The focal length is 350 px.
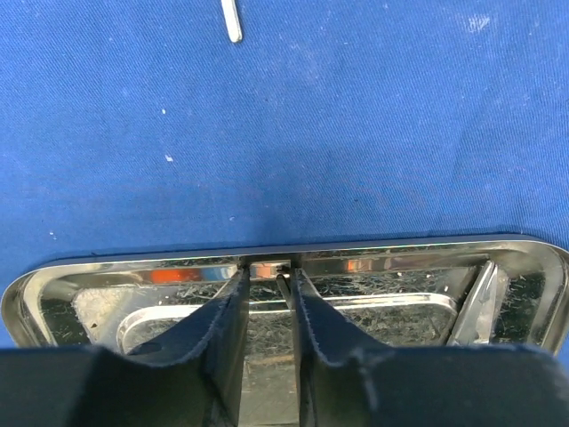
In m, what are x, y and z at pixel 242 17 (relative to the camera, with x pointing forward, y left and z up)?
(0.099, 0.014, 0.057)

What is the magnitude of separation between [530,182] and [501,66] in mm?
44

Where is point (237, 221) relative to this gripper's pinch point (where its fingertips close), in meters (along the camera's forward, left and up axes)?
(-0.017, 0.012, 0.023)

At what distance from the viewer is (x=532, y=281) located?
0.480 ft

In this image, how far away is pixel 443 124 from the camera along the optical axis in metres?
0.113

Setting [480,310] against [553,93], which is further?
[480,310]

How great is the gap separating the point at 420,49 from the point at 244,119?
0.188 feet

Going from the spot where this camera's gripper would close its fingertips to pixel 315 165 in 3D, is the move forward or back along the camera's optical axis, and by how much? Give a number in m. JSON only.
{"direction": "back", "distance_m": 0.028}

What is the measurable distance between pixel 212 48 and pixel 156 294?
108mm

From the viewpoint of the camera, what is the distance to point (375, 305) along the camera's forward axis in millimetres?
157

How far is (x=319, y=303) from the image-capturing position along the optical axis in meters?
0.101

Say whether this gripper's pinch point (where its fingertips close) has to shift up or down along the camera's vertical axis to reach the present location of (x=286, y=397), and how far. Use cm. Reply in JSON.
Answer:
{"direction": "down", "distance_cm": 7.8}

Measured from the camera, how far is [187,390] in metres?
0.058

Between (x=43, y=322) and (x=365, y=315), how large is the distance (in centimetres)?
14.9

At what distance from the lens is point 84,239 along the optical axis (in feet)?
0.444

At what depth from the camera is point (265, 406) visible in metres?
0.199

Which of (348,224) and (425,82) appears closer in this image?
(425,82)

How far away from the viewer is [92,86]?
0.108m

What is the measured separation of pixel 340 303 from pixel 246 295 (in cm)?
4.3

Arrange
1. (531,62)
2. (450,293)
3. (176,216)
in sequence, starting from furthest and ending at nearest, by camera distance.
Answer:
(450,293) → (176,216) → (531,62)

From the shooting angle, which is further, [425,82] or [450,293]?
[450,293]

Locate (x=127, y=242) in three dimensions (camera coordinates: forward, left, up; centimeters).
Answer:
(13.6, 6.4, -1.0)

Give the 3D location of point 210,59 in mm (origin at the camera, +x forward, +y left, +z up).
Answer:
(104, 24, 47)

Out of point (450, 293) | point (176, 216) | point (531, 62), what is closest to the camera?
point (531, 62)

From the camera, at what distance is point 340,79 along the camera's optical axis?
0.349 feet

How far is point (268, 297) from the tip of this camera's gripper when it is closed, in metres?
0.015

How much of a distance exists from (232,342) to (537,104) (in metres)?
0.122
